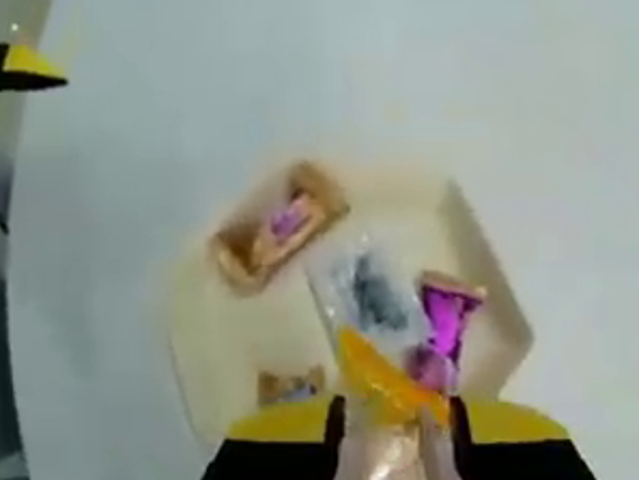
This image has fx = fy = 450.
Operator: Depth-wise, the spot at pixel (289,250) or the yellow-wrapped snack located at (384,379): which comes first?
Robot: Should be the yellow-wrapped snack located at (384,379).
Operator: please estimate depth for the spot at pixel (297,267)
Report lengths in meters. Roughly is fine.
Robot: The depth is 0.29m.
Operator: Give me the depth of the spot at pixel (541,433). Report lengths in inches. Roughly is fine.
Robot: It's about 3in away.
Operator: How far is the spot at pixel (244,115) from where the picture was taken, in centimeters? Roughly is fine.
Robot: It's 36cm away.
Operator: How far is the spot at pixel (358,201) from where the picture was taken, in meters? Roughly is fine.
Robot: About 0.30m.
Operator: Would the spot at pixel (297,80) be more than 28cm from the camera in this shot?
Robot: yes
